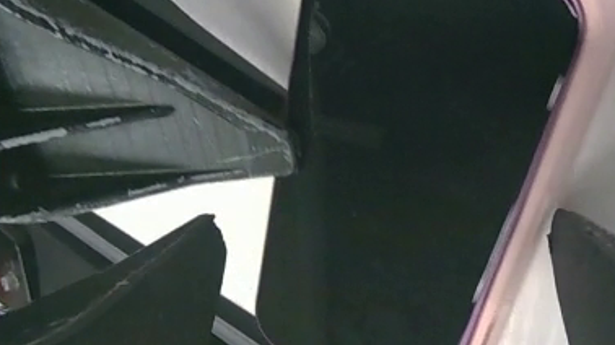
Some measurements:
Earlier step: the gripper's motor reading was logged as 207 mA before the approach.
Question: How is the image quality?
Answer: Slightly blurry, with a bright white area

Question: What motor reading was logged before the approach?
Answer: The motor reading logged before the approach was 207 mA.

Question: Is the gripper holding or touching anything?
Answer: It seems to be touching the black flat object, but a firm grip isn't clear

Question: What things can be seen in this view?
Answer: Dark gripper parts, a black flat object with a pinkish edge, a pale surface

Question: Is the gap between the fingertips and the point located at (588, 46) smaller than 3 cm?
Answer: no

